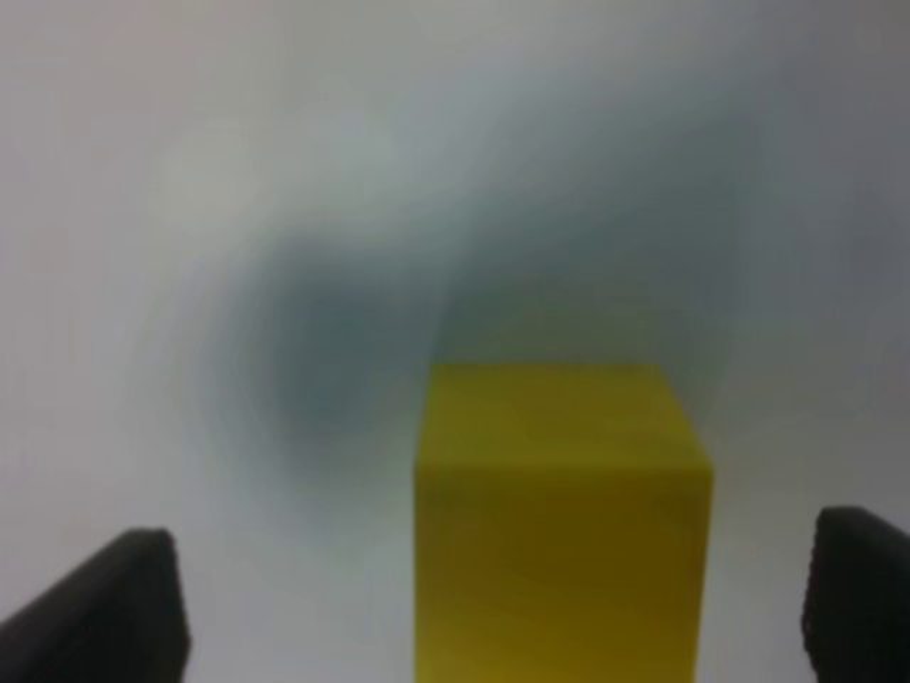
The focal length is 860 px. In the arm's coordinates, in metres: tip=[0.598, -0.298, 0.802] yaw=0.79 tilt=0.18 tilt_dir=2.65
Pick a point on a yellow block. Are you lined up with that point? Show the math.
Yellow block: pixel (562, 511)
Going straight down, the gripper lands at: (476, 558)
Error right in the picture ≈ 0.011 m
Error up in the picture ≈ 0.009 m
Picture right, in the arm's axes = (cos(yaw), sin(yaw)) = (cos(0.79), sin(0.79)) = (0.704, 0.710)
Picture up, in the arm's axes = (-sin(yaw), cos(yaw)) = (-0.710, 0.704)
Move = error right * picture right + error up * picture up = 0.011 * (0.704, 0.710) + 0.009 * (-0.710, 0.704) = (0.001, 0.014) m
Goal = tip + move = (0.598, -0.298) + (0.001, 0.014) = (0.599, -0.284) m
Length of the move = sqrt(0.001^2 + 0.014^2) = 0.014 m
Lined up (within 0.02 m)? 0.014 < 0.02, so yes
